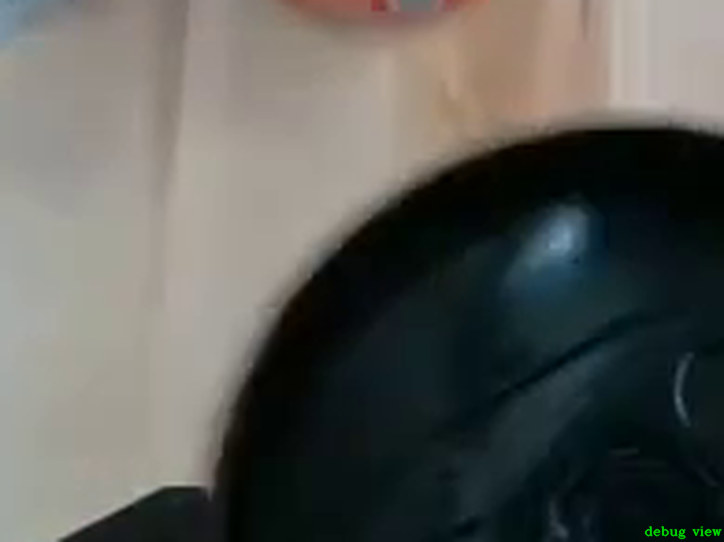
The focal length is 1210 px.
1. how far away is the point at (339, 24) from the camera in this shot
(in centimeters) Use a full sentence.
The point at (339, 24) has a depth from the camera of 25.5 cm.
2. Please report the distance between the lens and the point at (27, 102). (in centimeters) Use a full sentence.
In camera coordinates, the point at (27, 102) has a depth of 26.1 cm.
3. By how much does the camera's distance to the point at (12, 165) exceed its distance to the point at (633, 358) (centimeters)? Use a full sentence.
From the viewpoint, the point at (12, 165) is farther than the point at (633, 358) by approximately 14.4 cm.
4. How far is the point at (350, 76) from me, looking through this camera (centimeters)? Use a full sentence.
The range from the camera to the point at (350, 76) is 25.2 cm.
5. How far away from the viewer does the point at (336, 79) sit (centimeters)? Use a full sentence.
The point at (336, 79) appears at a camera distance of 25.2 cm.
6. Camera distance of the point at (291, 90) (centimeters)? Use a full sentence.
As far as I can tell, the point at (291, 90) is 25.3 cm from the camera.
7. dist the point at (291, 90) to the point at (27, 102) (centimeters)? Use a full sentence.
The 3D distance between the point at (291, 90) and the point at (27, 102) comes to 5.4 cm.
